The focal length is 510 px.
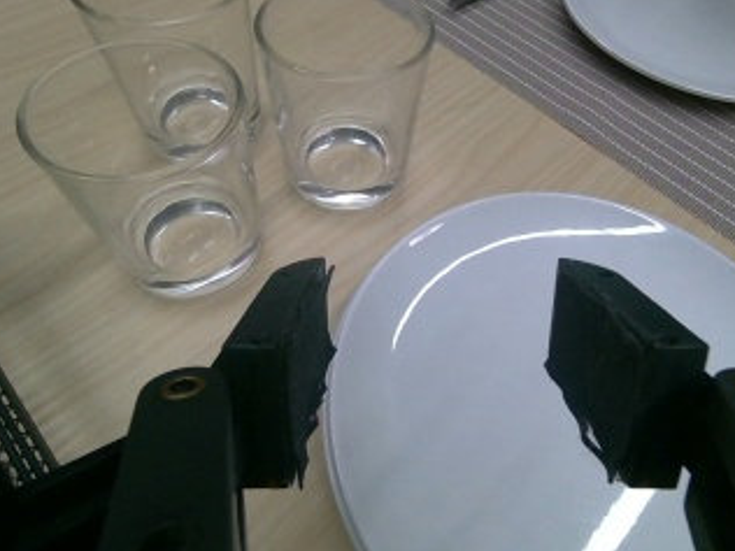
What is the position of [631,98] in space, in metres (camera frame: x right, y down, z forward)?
(0.173, -0.116, 0.318)

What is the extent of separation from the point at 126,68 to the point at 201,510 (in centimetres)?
19.9

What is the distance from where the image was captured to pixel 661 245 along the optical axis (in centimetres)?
23.3

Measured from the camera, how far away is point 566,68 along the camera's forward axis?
0.332 metres

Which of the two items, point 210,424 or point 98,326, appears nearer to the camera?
point 210,424

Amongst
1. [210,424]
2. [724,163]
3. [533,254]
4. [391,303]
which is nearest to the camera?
[210,424]

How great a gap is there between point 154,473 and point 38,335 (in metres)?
0.203

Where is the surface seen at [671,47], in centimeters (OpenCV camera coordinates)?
(21.5, -16.1, 34.0)

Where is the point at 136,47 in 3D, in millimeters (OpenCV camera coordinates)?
(-88, -87, 197)

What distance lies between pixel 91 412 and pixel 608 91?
34.1 cm

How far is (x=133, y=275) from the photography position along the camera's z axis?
0.219 metres

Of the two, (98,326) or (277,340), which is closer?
(277,340)

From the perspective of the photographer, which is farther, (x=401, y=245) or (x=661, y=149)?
(x=661, y=149)

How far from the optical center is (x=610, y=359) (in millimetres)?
79

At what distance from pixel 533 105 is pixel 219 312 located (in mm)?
226

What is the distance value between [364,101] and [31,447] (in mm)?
167

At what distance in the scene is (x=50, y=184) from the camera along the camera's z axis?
10.51 inches

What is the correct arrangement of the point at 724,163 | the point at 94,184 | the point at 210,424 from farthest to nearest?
the point at 724,163
the point at 94,184
the point at 210,424

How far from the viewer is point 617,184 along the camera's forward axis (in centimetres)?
27.8

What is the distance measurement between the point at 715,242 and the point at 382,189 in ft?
0.591

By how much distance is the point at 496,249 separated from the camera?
0.236 metres

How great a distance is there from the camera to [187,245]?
7.84 inches

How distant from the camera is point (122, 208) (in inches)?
6.81
